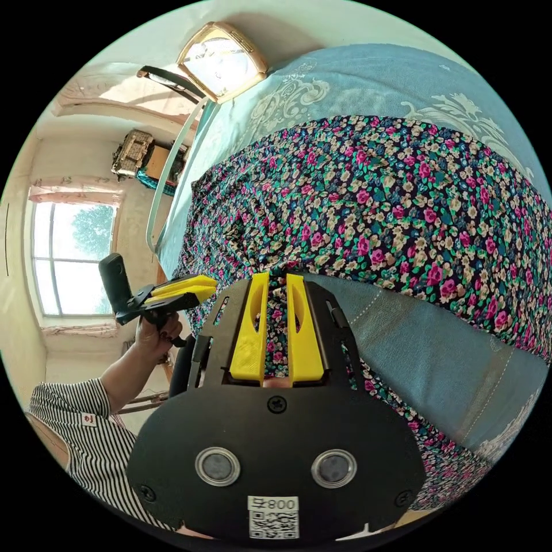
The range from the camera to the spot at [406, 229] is 11.5 centimetres.
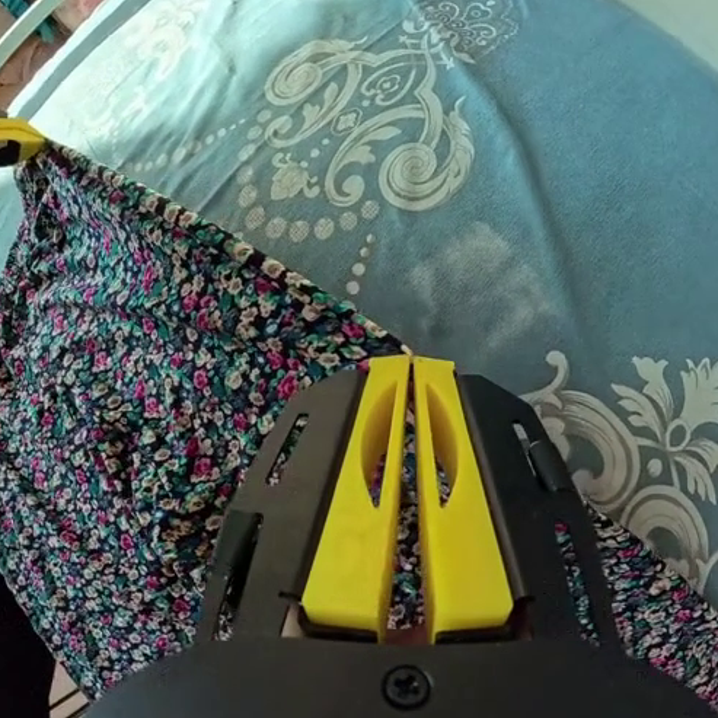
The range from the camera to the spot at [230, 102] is 34.5 centimetres.
